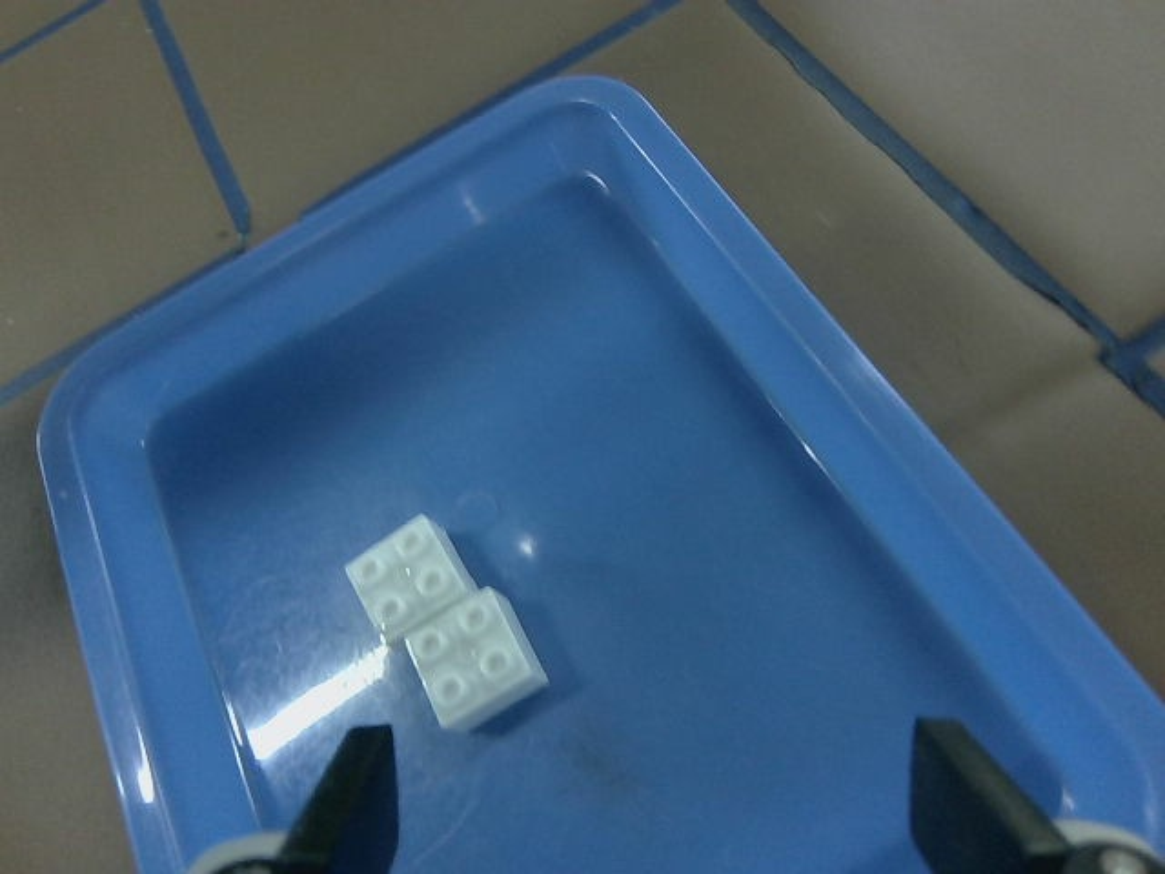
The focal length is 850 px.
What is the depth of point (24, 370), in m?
0.379
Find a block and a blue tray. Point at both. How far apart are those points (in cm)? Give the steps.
Block: pixel (476, 660), depth ≈ 25.6 cm
Blue tray: pixel (536, 341), depth ≈ 32.0 cm
Offset across the image ≈ 10.4 cm
Depth offset = 32.0 - 25.6 = 6.4 cm
Distance = √(offset across the image² + depth offset²) = √(10.4² + 6.4²) = 12.2 cm
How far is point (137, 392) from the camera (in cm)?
33.9
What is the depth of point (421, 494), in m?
0.306
